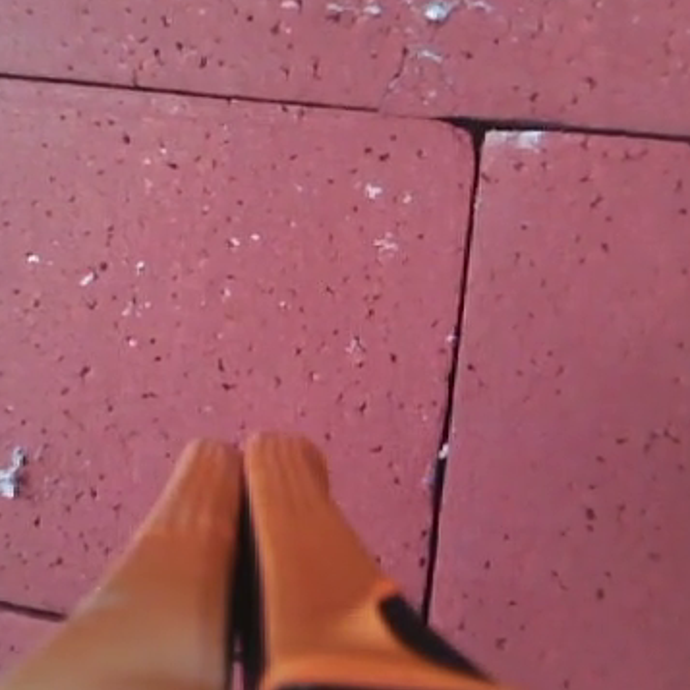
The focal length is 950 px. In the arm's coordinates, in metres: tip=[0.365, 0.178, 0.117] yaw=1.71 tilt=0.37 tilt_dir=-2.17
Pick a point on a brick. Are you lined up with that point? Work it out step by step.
Brick: pixel (656, 528)
Going straight down, the gripper lands at: (352, 364)
Gap right in the picture: about 0.061 m
Gap up in the picture: about -0.028 m
Picture right, in the arm's axes = (cos(yaw), sin(yaw)) = (cos(1.71), sin(1.71)) = (-0.139, 0.990)
Picture up, in the arm's axes = (-sin(yaw), cos(yaw)) = (-0.990, -0.139)
Move = gap right * picture right + gap up * picture up = 0.061 * (-0.139, 0.990) + (-0.028) * (-0.990, -0.139) = (0.019, 0.064) m
New position = tip + move = (0.365, 0.178) + (0.019, 0.064) = (0.384, 0.242) m
Length of the move = sqrt(0.019^2 + 0.064^2) = 0.067 m
Lined up (within 0.02 m)? 0.067 >= 0.02, so no
